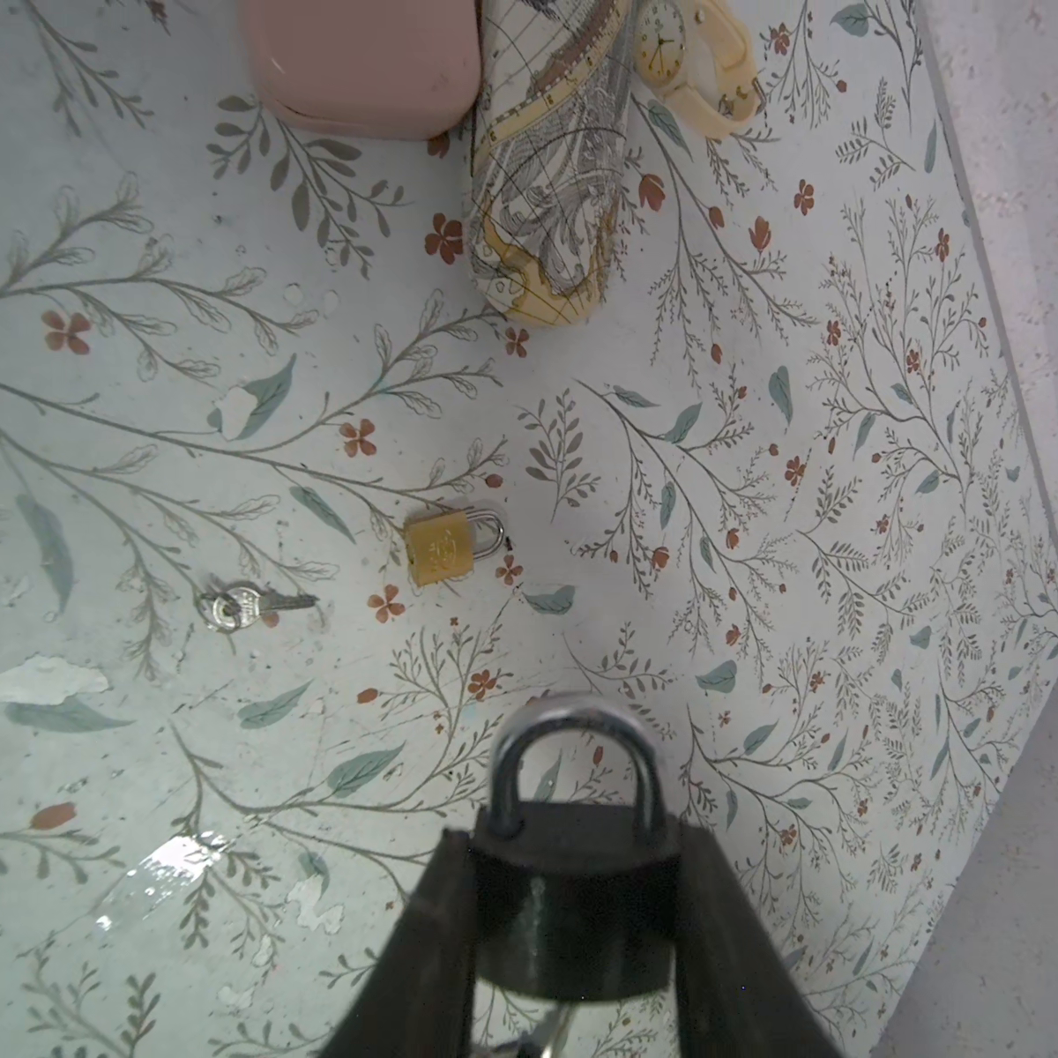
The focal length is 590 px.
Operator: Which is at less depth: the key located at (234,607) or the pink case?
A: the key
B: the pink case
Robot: B
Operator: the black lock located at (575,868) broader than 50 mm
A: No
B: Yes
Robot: A
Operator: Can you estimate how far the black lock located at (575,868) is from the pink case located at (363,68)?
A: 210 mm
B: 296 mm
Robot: A
